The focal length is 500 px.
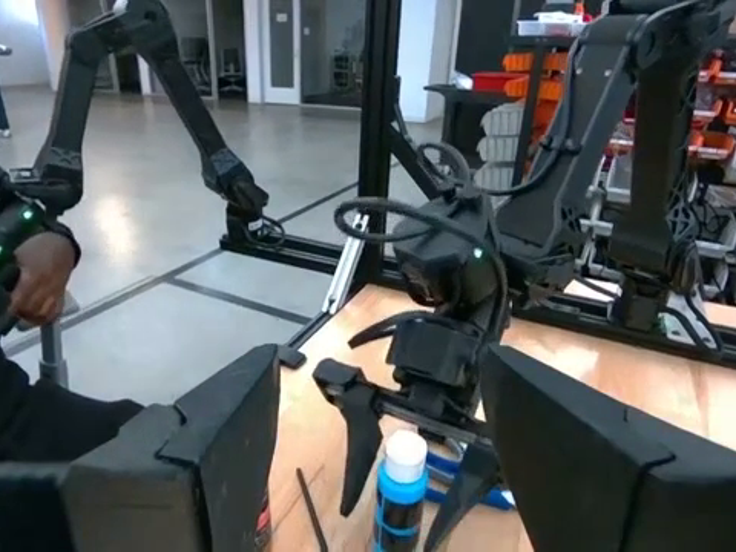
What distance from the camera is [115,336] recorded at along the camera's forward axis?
84.52 inches

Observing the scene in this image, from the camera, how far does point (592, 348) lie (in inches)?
24.62

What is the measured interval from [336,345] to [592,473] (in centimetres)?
54.0

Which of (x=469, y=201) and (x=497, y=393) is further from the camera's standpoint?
(x=469, y=201)

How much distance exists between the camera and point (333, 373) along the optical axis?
1.223 ft

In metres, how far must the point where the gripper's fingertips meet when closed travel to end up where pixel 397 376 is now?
0.246

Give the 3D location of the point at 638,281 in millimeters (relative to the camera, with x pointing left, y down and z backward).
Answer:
(-323, 6, -617)

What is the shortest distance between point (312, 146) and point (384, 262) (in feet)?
14.953

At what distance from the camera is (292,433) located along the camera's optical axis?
46.0cm

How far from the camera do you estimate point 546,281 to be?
0.398 meters

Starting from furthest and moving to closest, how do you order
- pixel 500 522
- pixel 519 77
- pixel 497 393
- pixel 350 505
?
pixel 519 77 → pixel 500 522 → pixel 350 505 → pixel 497 393

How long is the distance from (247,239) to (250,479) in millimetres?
783

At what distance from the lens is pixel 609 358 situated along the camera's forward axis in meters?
0.610

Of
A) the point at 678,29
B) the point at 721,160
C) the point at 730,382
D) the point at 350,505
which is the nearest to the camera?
the point at 350,505

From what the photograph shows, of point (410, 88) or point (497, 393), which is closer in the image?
point (497, 393)

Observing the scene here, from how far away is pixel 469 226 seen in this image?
34.8cm

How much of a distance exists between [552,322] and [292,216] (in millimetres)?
2907

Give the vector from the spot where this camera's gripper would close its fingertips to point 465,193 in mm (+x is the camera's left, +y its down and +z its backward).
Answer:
(-67, -78, -250)

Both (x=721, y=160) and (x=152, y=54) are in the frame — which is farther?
(x=721, y=160)

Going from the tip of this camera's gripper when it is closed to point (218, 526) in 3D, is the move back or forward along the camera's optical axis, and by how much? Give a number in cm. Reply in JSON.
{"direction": "back", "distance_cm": 4.4}

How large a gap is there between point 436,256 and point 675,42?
11.93 inches

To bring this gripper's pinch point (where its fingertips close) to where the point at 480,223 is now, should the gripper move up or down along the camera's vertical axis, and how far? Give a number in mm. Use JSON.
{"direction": "up", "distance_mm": 56}

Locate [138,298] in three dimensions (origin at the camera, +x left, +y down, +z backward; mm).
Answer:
(1199, 115, -2495)

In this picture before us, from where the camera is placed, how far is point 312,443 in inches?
17.70

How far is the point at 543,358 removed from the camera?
0.602 metres

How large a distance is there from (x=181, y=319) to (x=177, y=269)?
618 mm

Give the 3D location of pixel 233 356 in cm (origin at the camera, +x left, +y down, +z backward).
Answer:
(56.8, 33.9, -204.7)
